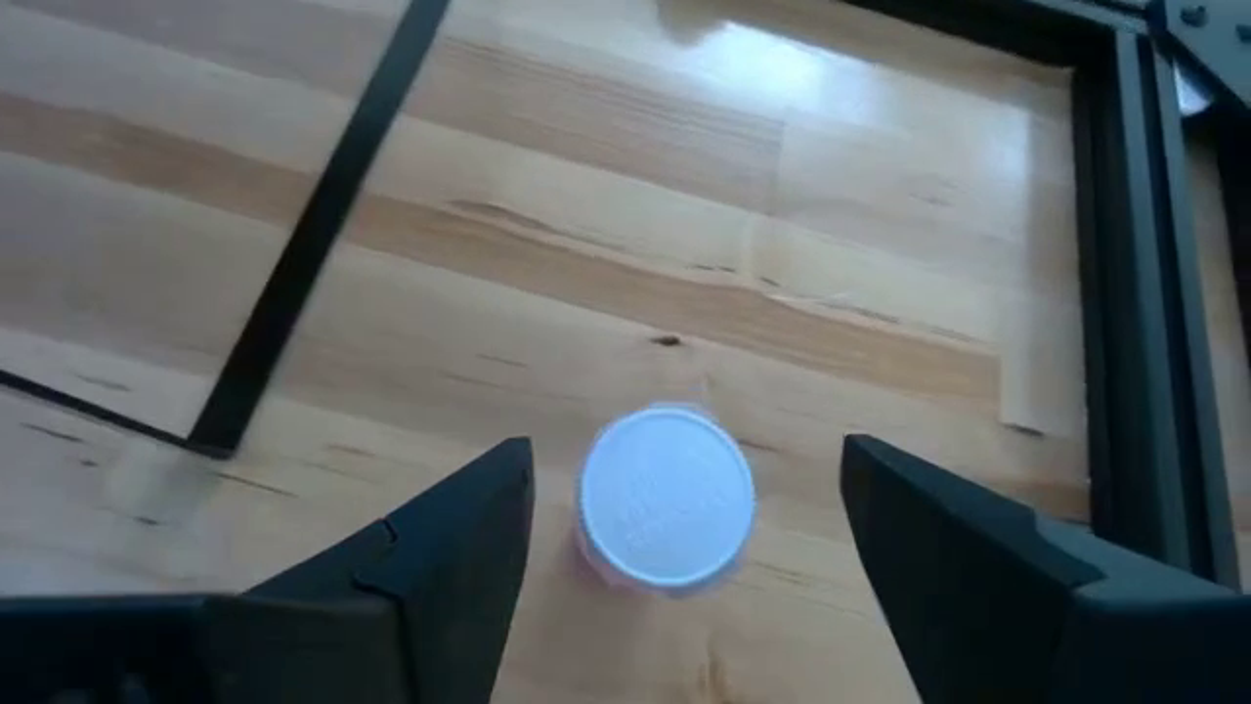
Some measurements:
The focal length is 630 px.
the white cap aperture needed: 0.027 meters
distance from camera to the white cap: 0.094 meters
